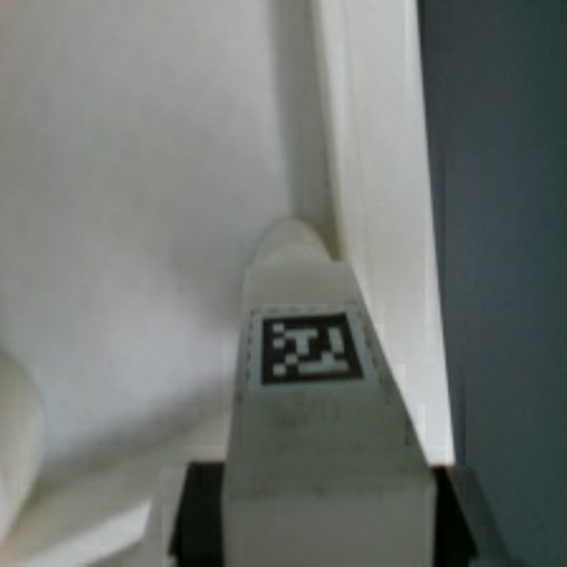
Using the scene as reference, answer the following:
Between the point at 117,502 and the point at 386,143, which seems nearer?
the point at 386,143

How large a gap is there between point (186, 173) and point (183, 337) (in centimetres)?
3.5

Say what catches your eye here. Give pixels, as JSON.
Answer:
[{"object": "leg", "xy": [310, 380]}]

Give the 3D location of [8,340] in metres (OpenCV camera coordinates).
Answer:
(-0.105, 0.013, 0.151)

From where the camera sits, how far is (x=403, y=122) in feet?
0.39

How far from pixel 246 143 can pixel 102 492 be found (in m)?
0.09

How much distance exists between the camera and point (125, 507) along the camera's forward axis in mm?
139

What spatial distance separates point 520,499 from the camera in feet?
0.56

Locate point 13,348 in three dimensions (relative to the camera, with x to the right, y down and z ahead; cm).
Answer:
(-10.3, 1.5, 15.1)

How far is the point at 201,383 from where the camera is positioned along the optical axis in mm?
156

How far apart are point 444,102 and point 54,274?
148 mm

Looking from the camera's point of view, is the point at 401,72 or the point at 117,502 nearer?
the point at 401,72

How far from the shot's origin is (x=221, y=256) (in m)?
0.15

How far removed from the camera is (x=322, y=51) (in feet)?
0.40

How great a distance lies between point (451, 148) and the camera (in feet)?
0.49

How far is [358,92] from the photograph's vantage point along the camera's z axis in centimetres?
11.9

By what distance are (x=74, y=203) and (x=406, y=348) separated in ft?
0.39
